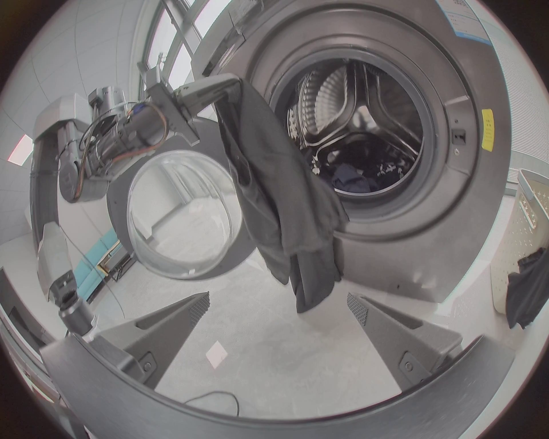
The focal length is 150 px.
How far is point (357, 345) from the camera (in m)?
0.305
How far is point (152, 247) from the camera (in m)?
0.347
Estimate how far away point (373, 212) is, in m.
0.276
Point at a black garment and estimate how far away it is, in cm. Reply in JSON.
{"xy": [292, 212], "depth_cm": 21.1}
